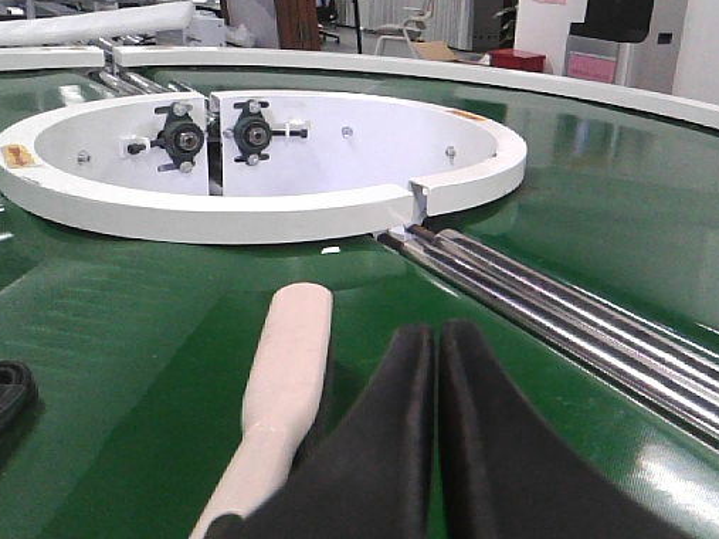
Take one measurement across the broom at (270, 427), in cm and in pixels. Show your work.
Actual size ≈ 3.0 cm
Edges: (242, 417), (303, 439)
Size in the image = √((303 − 242)² + (439 − 417)²) = 65 px
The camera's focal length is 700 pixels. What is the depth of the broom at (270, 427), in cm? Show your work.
Distance from the camera = focal length × actual size ÷ size in the image = 700 × 3.0 ÷ 65 = 32.3 cm
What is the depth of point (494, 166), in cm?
80.4
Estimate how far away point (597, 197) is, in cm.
85.2
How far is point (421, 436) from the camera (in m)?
0.088
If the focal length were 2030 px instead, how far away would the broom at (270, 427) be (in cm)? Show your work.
Distance from the camera = focal length × actual size ÷ size in the image = 2030 × 3.0 ÷ 65 = 93.7 cm
